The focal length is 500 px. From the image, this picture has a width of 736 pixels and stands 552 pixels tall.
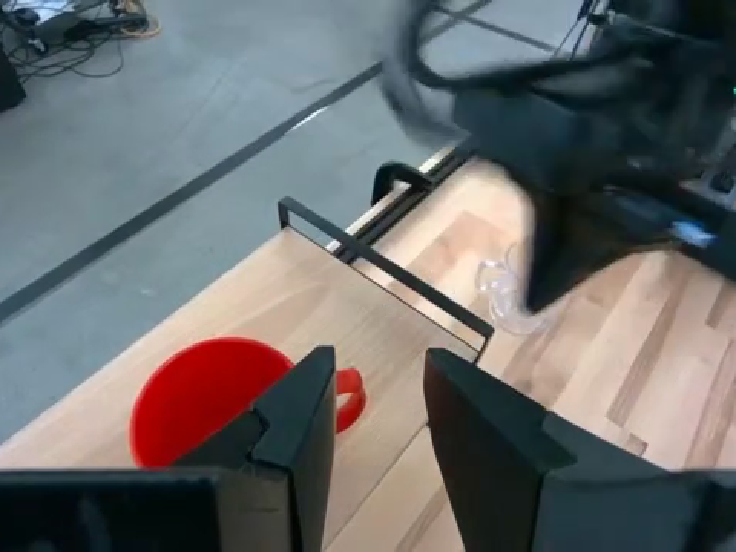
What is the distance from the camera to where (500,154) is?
0.711ft

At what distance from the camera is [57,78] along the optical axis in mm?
2240

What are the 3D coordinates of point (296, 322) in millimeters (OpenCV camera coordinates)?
(-55, 36, 376)

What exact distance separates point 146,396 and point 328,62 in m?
2.53

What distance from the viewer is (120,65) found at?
2361mm

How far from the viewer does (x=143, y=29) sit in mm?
2604

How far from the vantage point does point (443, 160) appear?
0.73 metres

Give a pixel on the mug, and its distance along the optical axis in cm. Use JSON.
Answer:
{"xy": [218, 402], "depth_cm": 27.8}

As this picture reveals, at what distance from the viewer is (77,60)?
2.38m

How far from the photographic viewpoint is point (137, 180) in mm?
1836

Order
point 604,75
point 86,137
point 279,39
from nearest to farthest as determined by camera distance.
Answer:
point 604,75, point 86,137, point 279,39

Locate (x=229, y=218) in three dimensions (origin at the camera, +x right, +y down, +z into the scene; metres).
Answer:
(-0.497, -0.205, 1.747)

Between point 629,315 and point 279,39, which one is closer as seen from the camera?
point 629,315

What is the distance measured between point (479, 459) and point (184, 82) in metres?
2.57

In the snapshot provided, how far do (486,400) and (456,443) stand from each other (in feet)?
0.04

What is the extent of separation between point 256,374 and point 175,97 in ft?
7.46

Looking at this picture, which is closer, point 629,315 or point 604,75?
point 604,75

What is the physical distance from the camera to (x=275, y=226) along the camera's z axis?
173.5cm
